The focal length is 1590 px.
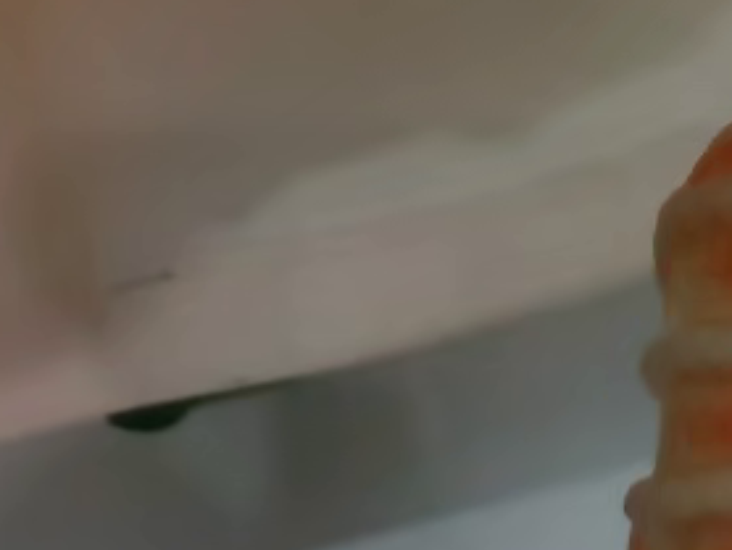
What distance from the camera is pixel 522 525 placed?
325 millimetres

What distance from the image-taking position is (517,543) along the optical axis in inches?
12.73

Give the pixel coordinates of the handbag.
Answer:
(422,6)

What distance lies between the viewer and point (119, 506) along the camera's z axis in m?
0.34

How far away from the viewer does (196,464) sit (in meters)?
0.34

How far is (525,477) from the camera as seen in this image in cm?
33.0

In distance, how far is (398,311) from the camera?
0.30 metres
